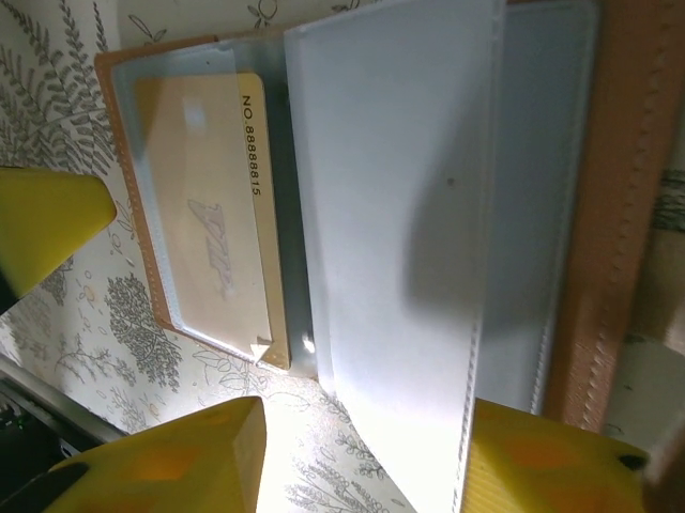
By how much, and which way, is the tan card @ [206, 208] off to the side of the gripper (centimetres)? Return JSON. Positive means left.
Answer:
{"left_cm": 4.2}
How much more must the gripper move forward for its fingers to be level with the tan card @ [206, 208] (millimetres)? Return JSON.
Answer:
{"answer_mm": 50}
